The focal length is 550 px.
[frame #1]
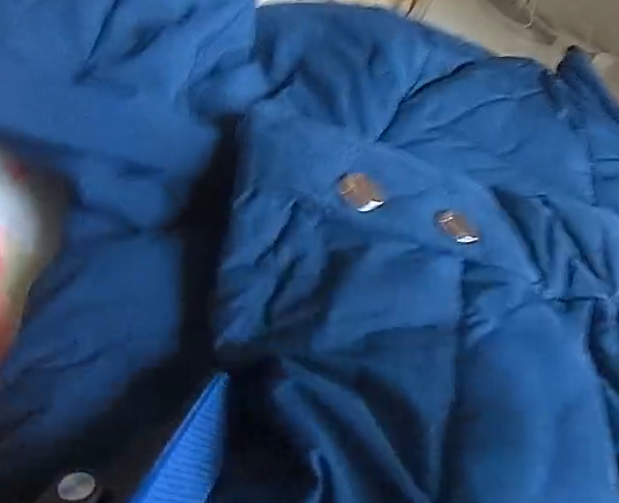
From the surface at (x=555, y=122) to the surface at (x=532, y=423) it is 19.3 cm.
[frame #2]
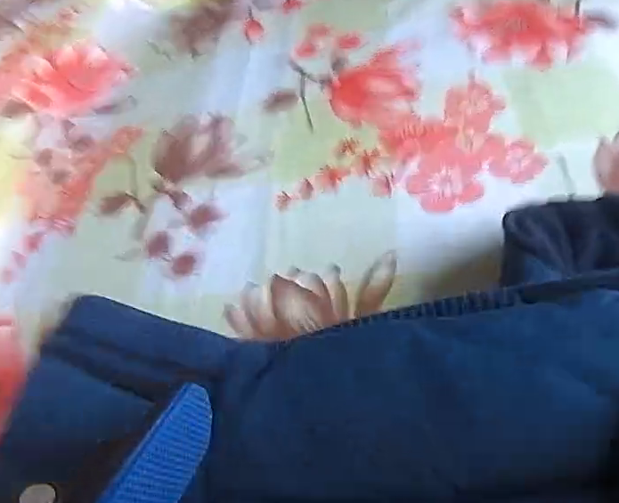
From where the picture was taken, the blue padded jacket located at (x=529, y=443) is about 12.0 cm away.
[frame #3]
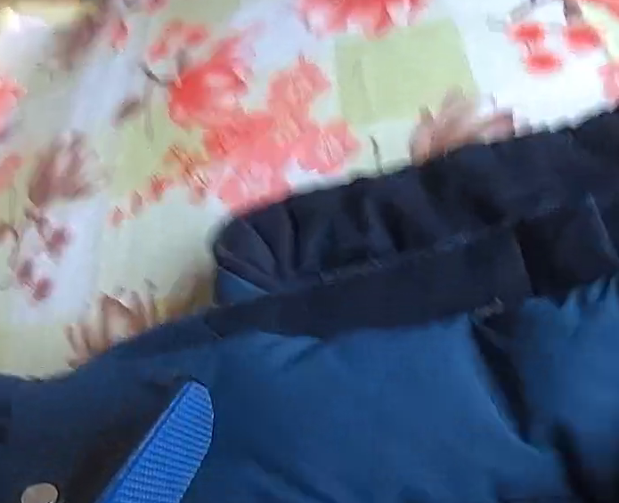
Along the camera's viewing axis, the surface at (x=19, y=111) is 33.0 cm out.
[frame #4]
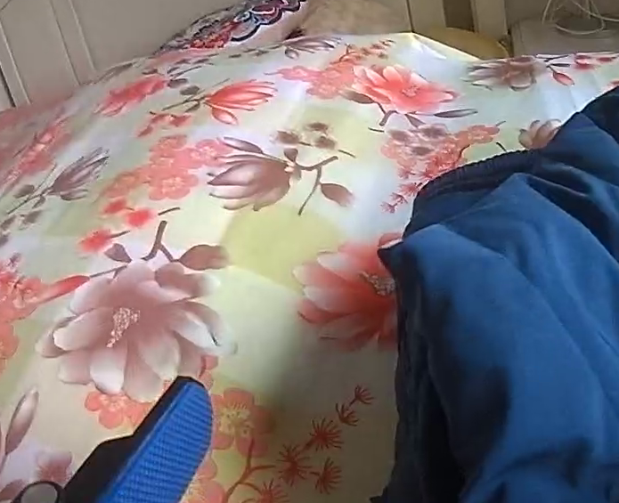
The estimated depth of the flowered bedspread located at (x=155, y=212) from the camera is 28.5 cm.
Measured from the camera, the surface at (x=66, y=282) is 25.4 cm away.
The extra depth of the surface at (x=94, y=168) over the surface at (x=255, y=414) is 13.9 cm.
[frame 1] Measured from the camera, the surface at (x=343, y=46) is 24.0 cm away.
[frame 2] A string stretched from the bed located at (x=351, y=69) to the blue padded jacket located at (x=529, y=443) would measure 22.2 cm.
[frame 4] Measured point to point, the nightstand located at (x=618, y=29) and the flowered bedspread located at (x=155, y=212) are 96.4 cm apart.
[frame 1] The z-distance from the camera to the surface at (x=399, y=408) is 11.4 cm.
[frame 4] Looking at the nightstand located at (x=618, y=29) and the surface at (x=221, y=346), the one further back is the nightstand located at (x=618, y=29).
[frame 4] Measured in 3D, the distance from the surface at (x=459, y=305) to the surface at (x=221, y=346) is 13.8 cm.
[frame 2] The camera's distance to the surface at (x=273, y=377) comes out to 15.5 cm.
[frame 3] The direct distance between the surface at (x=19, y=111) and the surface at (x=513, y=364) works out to 35.1 cm.
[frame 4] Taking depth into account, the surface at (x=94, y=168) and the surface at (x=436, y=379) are 30.5 cm apart.
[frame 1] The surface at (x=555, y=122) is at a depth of 25.6 cm.
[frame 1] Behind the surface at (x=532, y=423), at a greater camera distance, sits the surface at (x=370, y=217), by 3.0 cm.
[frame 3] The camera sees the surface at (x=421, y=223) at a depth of 15.4 cm.
